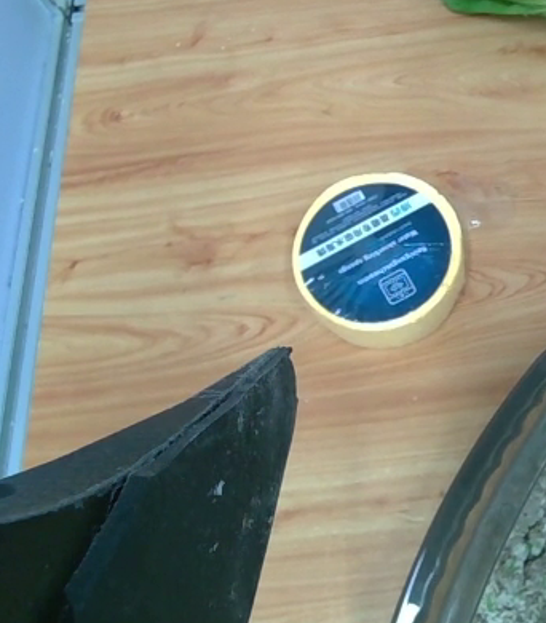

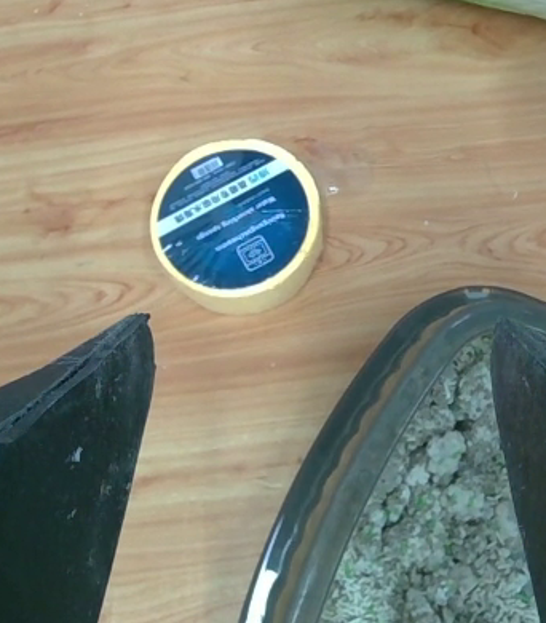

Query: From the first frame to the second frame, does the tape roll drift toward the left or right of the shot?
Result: Left.
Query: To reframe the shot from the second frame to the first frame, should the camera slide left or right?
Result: Left.
